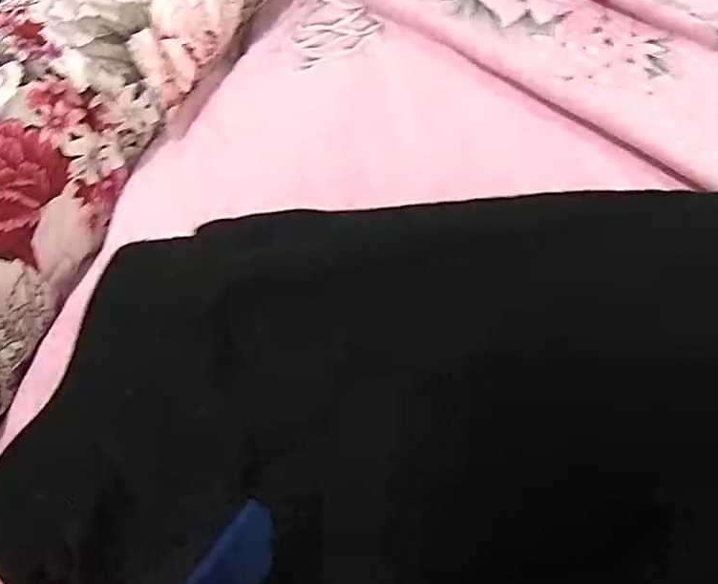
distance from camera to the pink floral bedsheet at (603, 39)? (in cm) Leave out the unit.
24.5
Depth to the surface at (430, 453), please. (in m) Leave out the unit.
0.138
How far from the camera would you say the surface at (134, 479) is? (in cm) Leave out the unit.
14.8
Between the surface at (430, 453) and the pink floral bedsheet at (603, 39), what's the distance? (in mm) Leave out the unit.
215
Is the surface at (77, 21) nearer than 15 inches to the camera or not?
Yes.
